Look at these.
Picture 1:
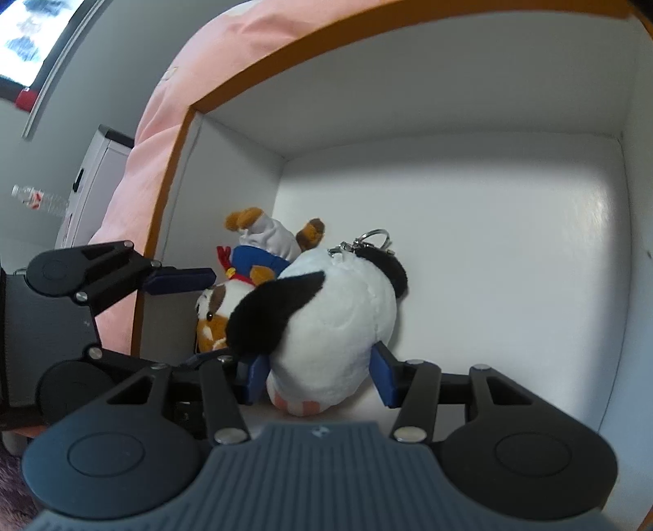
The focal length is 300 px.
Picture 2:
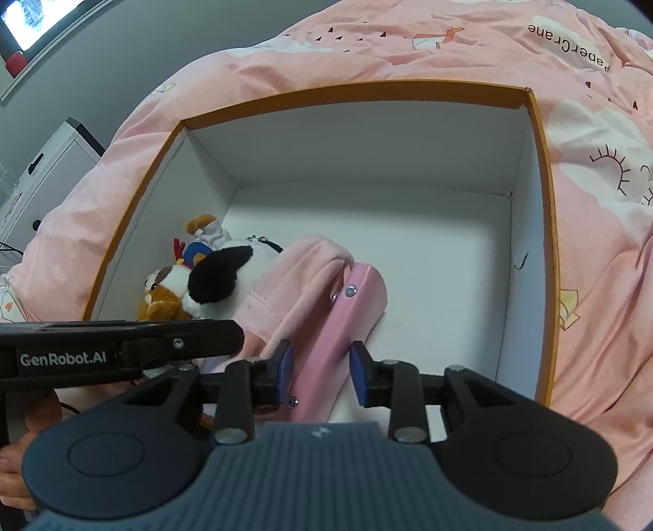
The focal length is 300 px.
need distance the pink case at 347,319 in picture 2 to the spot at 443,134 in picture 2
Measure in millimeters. 149 millimetres
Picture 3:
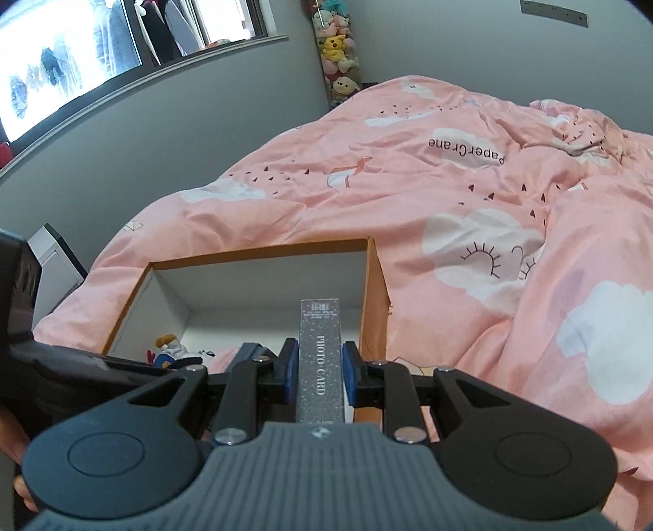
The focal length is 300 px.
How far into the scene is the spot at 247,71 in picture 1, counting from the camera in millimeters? 142 millimetres
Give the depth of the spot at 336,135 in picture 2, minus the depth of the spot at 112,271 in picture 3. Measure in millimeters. -158 millimetres
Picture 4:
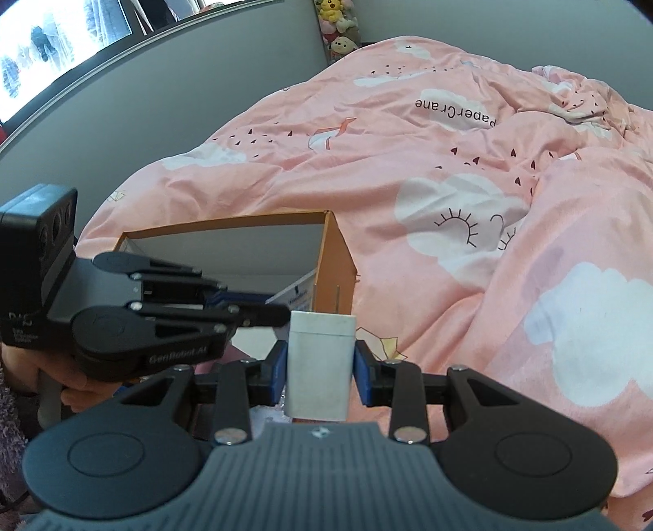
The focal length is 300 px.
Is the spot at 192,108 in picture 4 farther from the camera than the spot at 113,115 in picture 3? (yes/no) yes
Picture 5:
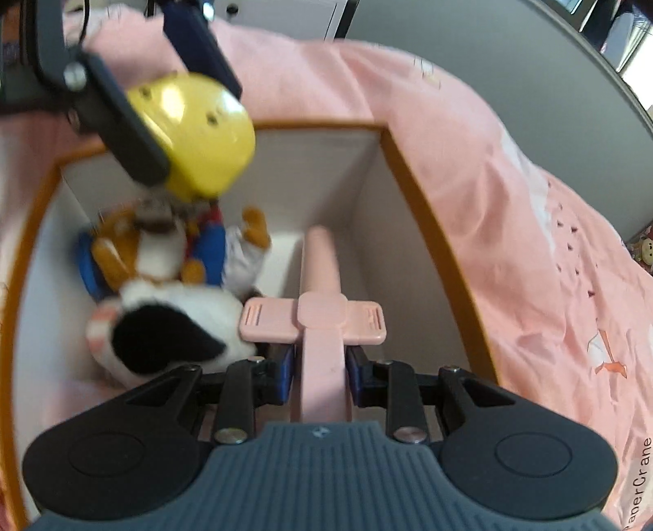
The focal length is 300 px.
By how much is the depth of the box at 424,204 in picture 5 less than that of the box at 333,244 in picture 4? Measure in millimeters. 110 millimetres
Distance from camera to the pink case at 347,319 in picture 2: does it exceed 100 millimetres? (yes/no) yes
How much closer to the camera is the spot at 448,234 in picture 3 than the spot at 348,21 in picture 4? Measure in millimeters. 1186 millimetres
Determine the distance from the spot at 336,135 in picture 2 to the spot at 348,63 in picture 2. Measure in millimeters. 190 millimetres
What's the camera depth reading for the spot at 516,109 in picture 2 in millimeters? 145 millimetres
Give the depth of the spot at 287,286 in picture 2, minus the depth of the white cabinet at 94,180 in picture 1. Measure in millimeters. -389 millimetres
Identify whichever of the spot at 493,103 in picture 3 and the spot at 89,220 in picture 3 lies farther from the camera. the spot at 89,220 in picture 3
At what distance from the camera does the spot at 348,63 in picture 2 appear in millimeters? 327 millimetres
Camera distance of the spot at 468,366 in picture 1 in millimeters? 159 millimetres
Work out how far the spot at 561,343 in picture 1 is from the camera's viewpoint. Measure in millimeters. 127 millimetres
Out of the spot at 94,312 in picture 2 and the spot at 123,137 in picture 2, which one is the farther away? the spot at 123,137 in picture 2
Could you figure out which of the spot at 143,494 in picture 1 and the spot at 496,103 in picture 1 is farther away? the spot at 496,103 in picture 1
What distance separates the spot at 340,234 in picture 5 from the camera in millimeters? 277 millimetres
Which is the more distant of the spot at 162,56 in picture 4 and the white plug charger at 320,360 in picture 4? the spot at 162,56 in picture 4
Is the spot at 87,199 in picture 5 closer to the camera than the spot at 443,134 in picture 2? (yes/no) yes
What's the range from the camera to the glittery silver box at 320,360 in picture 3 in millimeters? 128 millimetres
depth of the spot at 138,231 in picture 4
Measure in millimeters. 346 millimetres
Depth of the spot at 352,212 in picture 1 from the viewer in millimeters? 226 millimetres
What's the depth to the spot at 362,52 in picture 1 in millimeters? 115 millimetres
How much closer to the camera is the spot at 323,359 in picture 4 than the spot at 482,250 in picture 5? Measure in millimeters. 145 millimetres
